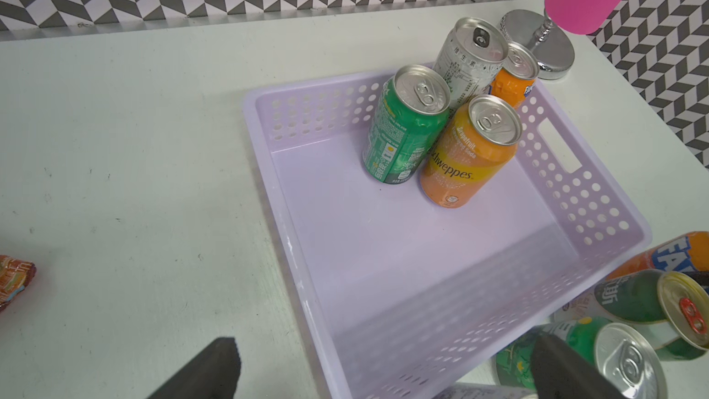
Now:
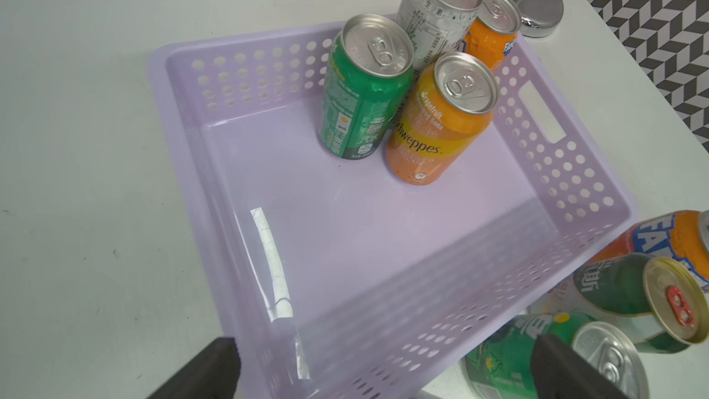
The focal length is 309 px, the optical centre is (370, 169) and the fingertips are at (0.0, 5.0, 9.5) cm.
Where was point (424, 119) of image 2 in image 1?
[459, 149]
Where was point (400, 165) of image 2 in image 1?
[435, 189]
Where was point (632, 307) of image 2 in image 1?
[648, 316]
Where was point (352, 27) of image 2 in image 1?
[401, 75]
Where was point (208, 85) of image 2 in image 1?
[279, 120]
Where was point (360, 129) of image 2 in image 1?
[402, 157]
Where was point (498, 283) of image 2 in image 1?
[524, 297]
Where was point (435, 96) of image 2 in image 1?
[469, 130]
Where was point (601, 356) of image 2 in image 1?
[622, 353]
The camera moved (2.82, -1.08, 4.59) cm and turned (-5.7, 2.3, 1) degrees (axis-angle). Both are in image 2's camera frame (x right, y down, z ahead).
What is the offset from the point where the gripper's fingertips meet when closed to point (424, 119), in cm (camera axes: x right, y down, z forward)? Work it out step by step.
Same point in image 1: (459, 149)
Lens distortion: small
Corrected for the turn = (459, 149) rotated by (5.7, -2.3, -1) degrees = (446, 117)
Shift in x = 446 - 424 = 22 px
Pixels from centre = 446 - 370 = 76 px
Depth = (focal length * move right - pixels from centre * move ahead) / shift = (309 * 2.82 - 76 * 4.59) / 22 = (871.38 - 348.84) / 22 = 522.54 / 22 = 23.8 cm
Right of the camera: about 4.1 cm
Down from the camera: about -3.6 cm
Offset = (right, down, depth) - fingertips = (4.1, -3.6, 23.8) - (0.0, 5.0, 9.5) = (4.1, -8.6, 14.3) cm
Is that point where the fingertips would close? no
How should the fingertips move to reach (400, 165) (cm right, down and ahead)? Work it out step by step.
Same point in image 1: (435, 189)
Lens distortion: small
Corrected for the turn = (435, 189) rotated by (5.7, -2.3, -1) degrees = (422, 157)
Shift in x = 422 - 400 = 22 px
Pixels from centre = 422 - 370 = 52 px
Depth = (focal length * move right - pixels from centre * move ahead) / shift = (309 * 2.82 - 52 * 4.59) / 22 = (871.38 - 238.68) / 22 = 632.7 / 22 = 28.8 cm
Right of the camera = (x - centre x) * depth / focal length = (400 - 370) * 28.8 / 309 = 2.8 cm
Down from the camera = (y - centre y) * depth / focal length = (165 - 169) * 28.8 / 309 = -0.4 cm
Offset = (right, down, depth) - fingertips = (2.8, -0.4, 28.8) - (0.0, 5.0, 9.5) = (2.8, -5.4, 19.3) cm
Is that point where the fingertips would close? no
